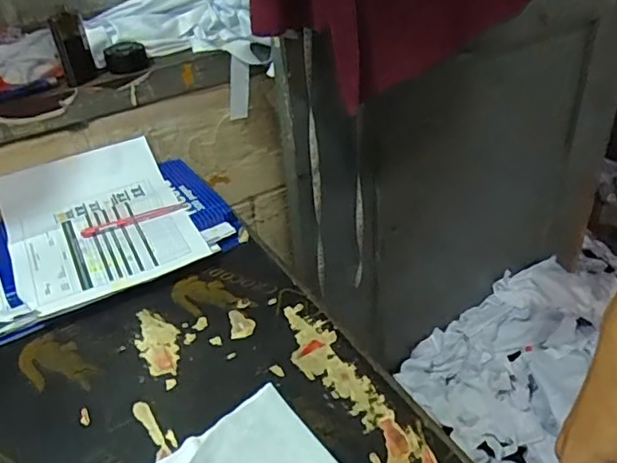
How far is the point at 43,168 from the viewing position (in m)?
0.751

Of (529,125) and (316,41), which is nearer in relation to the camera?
(316,41)

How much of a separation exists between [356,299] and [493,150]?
40.9 cm

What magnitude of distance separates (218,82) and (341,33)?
0.227 metres

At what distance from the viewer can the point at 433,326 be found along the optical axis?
1.314m

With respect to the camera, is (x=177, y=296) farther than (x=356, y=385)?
Yes

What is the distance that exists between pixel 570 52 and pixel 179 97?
77.8 centimetres

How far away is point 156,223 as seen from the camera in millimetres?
721

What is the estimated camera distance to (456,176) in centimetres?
113.3

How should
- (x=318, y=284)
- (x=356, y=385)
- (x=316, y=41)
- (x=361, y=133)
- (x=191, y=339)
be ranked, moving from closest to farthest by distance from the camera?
(x=356, y=385)
(x=191, y=339)
(x=316, y=41)
(x=361, y=133)
(x=318, y=284)

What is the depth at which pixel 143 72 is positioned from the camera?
76.5cm

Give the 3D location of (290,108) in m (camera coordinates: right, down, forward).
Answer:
(-0.028, -0.182, 0.835)

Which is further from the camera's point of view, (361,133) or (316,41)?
(361,133)

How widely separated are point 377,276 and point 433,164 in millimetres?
244

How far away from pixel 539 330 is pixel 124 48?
1.056m

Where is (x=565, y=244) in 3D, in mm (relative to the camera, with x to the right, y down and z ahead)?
(640, 33, 1428)

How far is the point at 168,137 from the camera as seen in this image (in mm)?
840

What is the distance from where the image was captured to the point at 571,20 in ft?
3.488

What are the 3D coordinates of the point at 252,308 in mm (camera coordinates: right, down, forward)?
(-61, 84, 609)

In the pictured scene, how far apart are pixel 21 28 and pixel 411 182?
68.3 centimetres

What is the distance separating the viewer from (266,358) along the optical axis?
1.797ft

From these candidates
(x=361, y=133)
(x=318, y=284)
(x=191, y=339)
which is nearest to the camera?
(x=191, y=339)

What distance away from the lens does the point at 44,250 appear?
2.231 ft
